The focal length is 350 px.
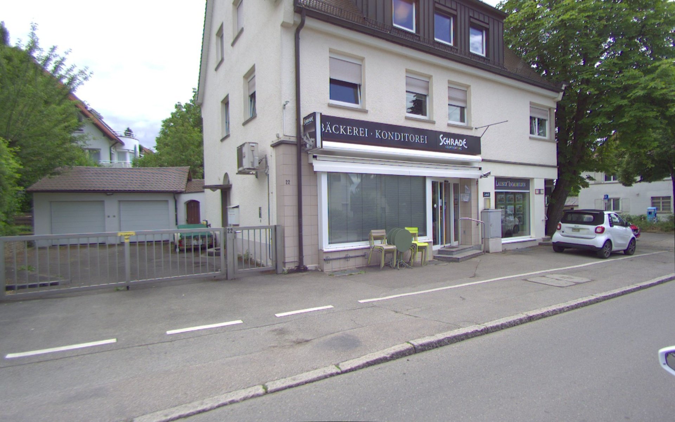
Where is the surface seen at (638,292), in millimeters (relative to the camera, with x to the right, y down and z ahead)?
(5874, 1499, 6820)

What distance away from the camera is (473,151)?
12375mm

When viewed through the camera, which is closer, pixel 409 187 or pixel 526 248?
pixel 409 187

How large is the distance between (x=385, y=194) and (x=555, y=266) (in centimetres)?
489

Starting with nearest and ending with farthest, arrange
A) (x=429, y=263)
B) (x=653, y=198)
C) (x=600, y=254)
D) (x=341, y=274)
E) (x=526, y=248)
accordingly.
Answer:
(x=341, y=274) → (x=429, y=263) → (x=600, y=254) → (x=526, y=248) → (x=653, y=198)

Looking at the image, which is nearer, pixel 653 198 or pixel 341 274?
pixel 341 274

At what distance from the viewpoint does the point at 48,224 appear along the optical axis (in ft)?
52.4

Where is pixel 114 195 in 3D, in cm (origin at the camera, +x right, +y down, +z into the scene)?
(-1084, -83, 1666)

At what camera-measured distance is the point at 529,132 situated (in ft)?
48.6

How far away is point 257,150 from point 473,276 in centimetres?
648

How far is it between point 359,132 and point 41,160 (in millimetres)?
11083

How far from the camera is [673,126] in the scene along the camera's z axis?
1454 cm

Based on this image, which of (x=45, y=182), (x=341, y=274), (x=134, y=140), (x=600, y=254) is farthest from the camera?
(x=134, y=140)

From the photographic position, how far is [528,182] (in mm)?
14622

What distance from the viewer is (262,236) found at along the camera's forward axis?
9.61 meters

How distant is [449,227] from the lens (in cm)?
1219

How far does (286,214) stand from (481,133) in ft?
27.0

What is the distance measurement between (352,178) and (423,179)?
105 inches

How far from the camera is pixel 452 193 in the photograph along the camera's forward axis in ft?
42.0

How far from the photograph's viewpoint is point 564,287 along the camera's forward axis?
696cm

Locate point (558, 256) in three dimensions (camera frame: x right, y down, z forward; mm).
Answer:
(6903, 1295, 10926)

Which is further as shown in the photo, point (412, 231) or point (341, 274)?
point (412, 231)

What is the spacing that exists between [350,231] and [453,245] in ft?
12.5
